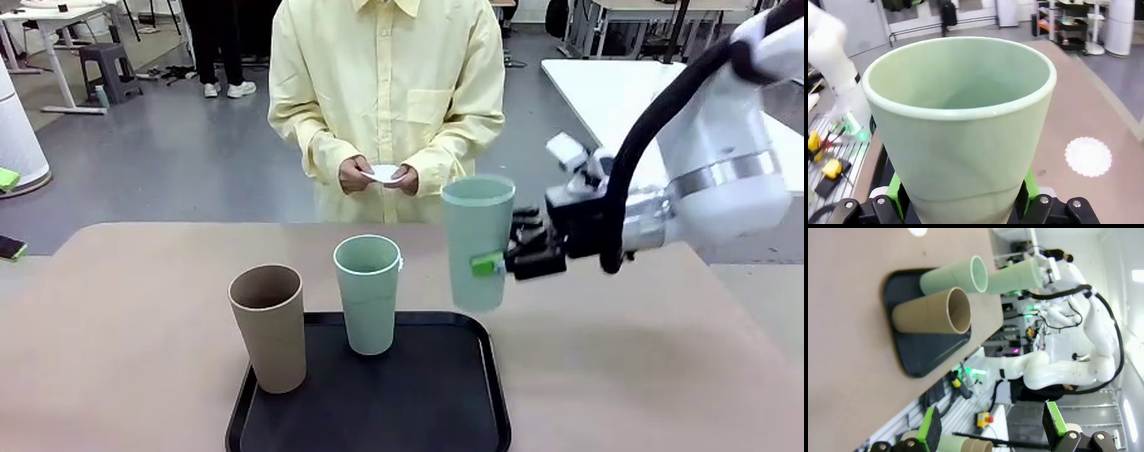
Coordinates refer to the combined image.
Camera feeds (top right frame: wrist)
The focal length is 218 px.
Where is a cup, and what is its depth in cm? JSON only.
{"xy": [960, 137], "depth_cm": 6.4}
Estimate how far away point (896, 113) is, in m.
0.064
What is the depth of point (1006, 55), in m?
0.107
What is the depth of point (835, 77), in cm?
61.6
